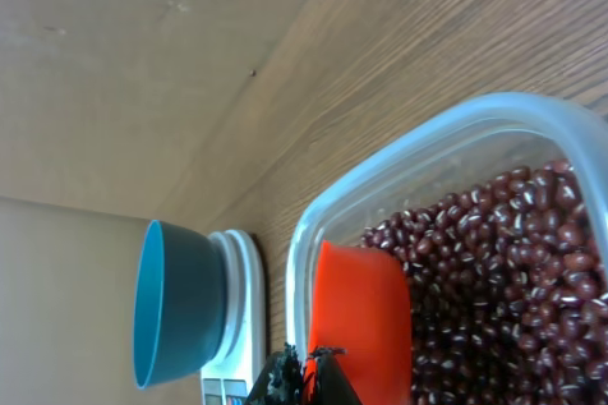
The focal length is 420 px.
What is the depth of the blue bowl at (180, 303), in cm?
39.2
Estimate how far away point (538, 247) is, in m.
0.136
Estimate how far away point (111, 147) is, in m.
0.730
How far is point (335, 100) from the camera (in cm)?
34.6
